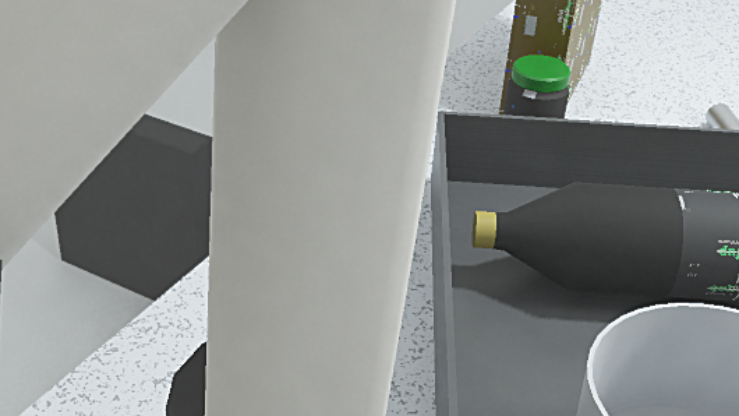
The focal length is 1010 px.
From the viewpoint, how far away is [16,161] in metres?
0.234

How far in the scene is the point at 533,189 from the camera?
3.209 feet

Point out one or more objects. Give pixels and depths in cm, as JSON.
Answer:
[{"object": "bottle", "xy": [697, 244], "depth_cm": 79.4}]

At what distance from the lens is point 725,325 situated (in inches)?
27.23

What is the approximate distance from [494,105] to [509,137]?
176 millimetres

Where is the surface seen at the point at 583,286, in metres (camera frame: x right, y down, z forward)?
(0.172, 0.063, 0.820)

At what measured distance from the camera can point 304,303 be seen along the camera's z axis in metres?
0.356

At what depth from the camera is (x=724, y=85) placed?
1193mm

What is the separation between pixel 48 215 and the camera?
263mm

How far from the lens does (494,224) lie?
82.4 centimetres

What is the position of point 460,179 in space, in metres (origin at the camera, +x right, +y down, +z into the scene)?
(0.088, -0.027, 0.980)

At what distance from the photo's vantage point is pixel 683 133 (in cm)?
94.5
